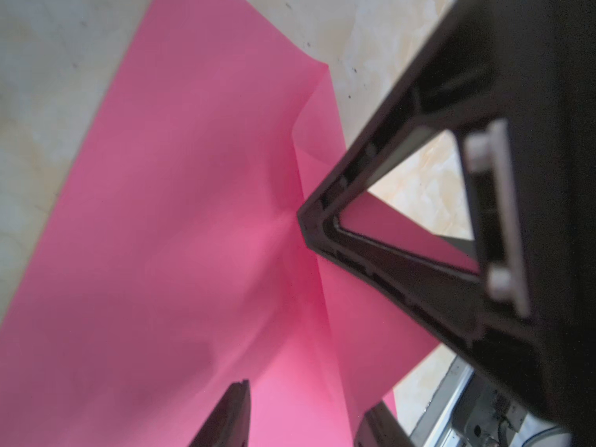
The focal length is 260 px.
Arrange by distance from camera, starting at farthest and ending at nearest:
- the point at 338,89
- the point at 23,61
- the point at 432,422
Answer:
the point at 432,422 → the point at 338,89 → the point at 23,61

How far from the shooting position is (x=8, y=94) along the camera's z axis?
0.245 ft

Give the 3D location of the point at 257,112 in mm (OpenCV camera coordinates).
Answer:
(-17, -42, 109)

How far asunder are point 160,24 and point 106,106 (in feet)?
0.108

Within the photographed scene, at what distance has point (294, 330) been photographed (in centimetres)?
12.1

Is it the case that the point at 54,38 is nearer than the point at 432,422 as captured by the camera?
Yes

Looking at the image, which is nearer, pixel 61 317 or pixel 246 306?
pixel 61 317

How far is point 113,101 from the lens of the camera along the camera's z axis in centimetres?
8.7

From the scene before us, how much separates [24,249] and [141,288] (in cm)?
3.4

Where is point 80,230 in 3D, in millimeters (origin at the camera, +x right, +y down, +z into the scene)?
(-71, 2, 83)

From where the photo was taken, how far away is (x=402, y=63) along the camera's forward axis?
14.7 centimetres

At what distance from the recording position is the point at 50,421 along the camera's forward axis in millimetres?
79

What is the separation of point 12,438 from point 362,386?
4.28 inches

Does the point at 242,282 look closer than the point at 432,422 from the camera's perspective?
Yes

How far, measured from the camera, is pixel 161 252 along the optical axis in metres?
0.094

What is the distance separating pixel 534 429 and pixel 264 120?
0.850ft

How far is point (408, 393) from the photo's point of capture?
6.49 inches

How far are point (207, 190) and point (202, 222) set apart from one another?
0.012 metres

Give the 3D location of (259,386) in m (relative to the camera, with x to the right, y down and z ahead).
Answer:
(-0.017, 0.068, 0.114)

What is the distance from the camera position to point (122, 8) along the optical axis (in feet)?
0.286

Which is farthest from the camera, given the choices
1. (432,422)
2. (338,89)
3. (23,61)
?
(432,422)

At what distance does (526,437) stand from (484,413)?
3.3 centimetres

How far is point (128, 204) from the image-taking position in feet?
0.292
